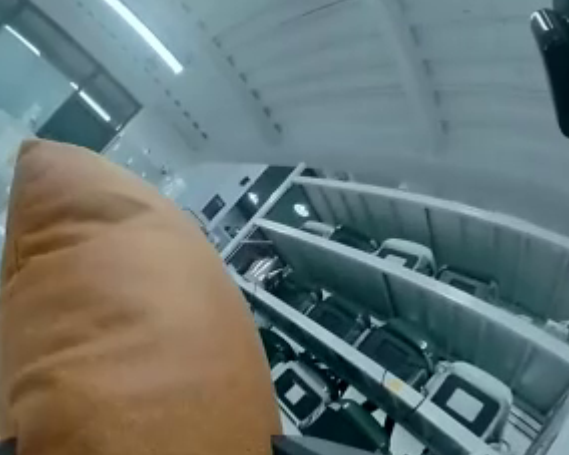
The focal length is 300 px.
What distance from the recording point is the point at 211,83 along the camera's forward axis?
370.8 centimetres

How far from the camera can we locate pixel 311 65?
2829mm

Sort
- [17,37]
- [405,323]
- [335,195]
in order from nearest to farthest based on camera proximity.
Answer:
[405,323] < [335,195] < [17,37]

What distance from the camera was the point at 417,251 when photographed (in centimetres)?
162.9

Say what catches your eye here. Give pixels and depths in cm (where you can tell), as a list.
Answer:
- white labels (463, 395)
- shelf (403, 209): 184.3 cm

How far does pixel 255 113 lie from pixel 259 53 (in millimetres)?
794

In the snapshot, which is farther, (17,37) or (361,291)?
(17,37)

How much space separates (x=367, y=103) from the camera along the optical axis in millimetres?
2819

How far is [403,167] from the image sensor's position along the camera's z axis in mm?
3095

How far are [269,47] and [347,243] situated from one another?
2101mm

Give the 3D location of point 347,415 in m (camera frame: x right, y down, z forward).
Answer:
(0.299, 0.709, 1.117)

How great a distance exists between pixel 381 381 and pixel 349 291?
893mm

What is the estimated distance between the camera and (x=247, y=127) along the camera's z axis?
4.08m

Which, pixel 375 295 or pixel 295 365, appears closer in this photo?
pixel 295 365

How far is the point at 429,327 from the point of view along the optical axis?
160.4cm

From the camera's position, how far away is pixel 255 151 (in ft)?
14.58

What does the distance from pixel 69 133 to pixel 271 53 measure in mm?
3183

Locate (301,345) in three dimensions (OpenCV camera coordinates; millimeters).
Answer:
(122, 642, 1672)
